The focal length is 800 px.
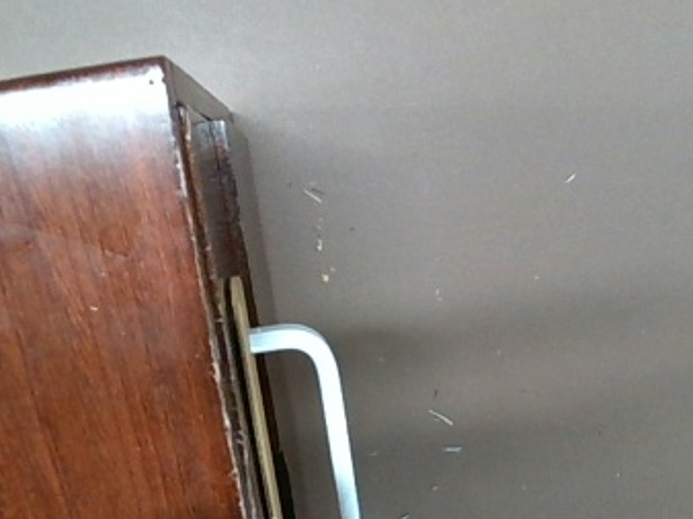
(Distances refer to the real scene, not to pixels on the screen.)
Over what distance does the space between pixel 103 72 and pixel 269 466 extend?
15.1 cm

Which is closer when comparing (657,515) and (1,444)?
(1,444)

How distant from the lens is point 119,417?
0.756 ft

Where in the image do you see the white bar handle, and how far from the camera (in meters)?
(343,511), 0.295 meters

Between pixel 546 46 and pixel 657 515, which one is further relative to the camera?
pixel 657 515

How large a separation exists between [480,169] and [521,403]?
0.13 meters

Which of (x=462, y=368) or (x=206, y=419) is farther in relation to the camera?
(x=462, y=368)

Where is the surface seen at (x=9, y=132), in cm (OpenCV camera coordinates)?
(-9.4, -3.5, 22.1)

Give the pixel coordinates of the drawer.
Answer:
[255, 468]

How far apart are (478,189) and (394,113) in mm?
61

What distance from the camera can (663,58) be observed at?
17.34 inches

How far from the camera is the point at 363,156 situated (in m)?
0.43

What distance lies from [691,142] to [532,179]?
0.289ft

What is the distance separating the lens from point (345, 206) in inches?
17.22

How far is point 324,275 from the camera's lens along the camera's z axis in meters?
0.44

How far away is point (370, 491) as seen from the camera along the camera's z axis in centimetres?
45.5

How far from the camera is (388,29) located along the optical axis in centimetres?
42.9

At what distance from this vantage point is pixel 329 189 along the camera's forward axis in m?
0.44

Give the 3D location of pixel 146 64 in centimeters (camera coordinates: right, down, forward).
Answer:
(-5.5, -5.3, 22.4)
